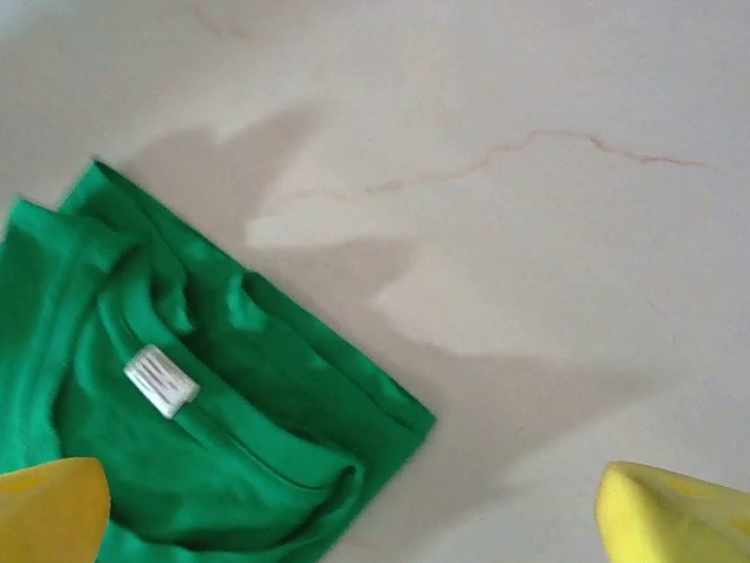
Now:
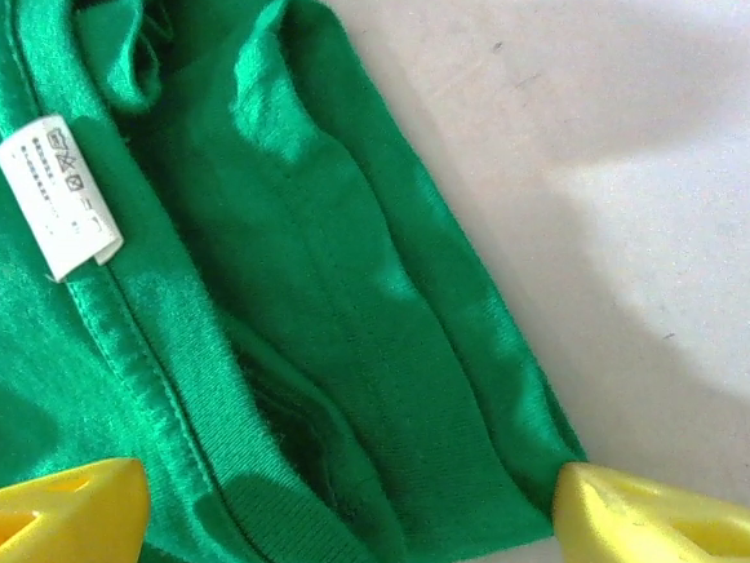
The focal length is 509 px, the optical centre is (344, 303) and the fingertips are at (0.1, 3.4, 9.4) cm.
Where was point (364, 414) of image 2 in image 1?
[324, 425]
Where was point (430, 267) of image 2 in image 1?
[329, 352]
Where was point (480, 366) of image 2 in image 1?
[363, 381]
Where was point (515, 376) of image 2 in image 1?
[378, 379]
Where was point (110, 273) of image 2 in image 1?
[195, 404]
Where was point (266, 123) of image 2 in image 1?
[246, 320]
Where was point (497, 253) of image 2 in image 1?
[355, 338]
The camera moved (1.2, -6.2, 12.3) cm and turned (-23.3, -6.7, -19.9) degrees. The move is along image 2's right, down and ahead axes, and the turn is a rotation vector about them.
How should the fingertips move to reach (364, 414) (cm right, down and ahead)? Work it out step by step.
Same point in image 1: (324, 425)
Lens distortion: small
Corrected for the turn = (324, 425) rotated by (23.3, 6.7, 19.9) degrees = (379, 215)
Parallax in y = 215 - 414 = -199 px
Pixels from centre = 215 - 303 = -88 px
Depth = (focal length × move down - pixels from centre × move ahead) / parallax = (509 × (-6.2) - (-88) × 12.3) / (-199) = (-3155.8 - (-1082.4)) / (-199) = -2073.4 / (-199) = 10.4 cm
Right of the camera = (x - centre x) × depth / focal length = (364 - 344) × 10.4 / 509 = 0.4 cm
Down from the camera = (y - centre y) × depth / focal length = (414 - 303) × 10.4 / 509 = 2.3 cm
Offset = (right, down, depth) - fingertips = (0.4, 2.3, 10.4) - (0.1, 3.4, 9.4) = (0.3, -1.1, 1.0) cm
Would the fingertips close on that exact spot? maybe
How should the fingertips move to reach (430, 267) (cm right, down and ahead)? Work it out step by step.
Same point in image 1: (329, 352)
Lens distortion: small
Corrected for the turn = (329, 352) rotated by (23.3, 6.7, 19.9) degrees = (410, 146)
Parallax in y = 146 - 267 = -121 px
Pixels from centre = 146 - 303 = -157 px
Depth = (focal length × move down - pixels from centre × move ahead) / parallax = (509 × (-6.2) - (-157) × 12.3) / (-121) = (-3155.8 - (-1931.1)) / (-121) = -1224.7 / (-121) = 10.1 cm
Right of the camera = (x - centre x) × depth / focal length = (430 - 344) × 10.1 / 509 = 1.7 cm
Down from the camera = (y - centre y) × depth / focal length = (267 - 303) × 10.1 / 509 = -0.7 cm
Offset = (right, down, depth) - fingertips = (1.7, -0.7, 10.1) - (0.1, 3.4, 9.4) = (1.6, -4.1, 0.7) cm
Would the fingertips close on that exact spot? no
